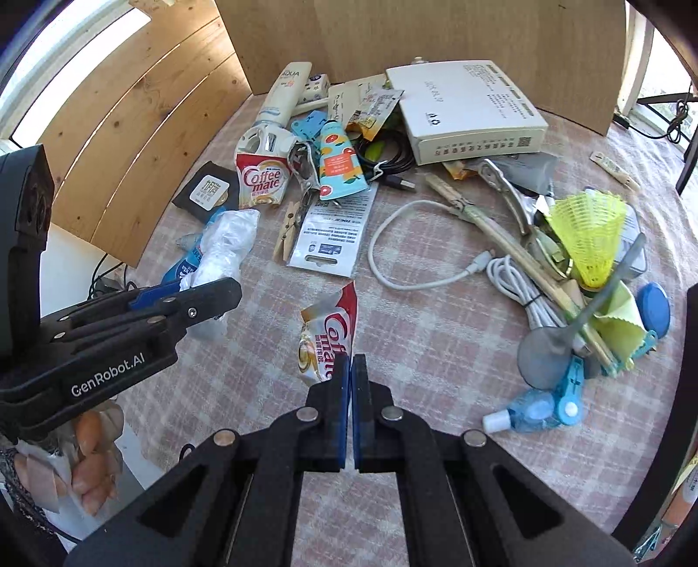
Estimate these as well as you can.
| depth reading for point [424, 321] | 0.180 m |
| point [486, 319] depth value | 0.168 m |
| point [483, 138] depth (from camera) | 0.165 m |
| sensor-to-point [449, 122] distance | 0.166 m |
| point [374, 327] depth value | 0.189 m |
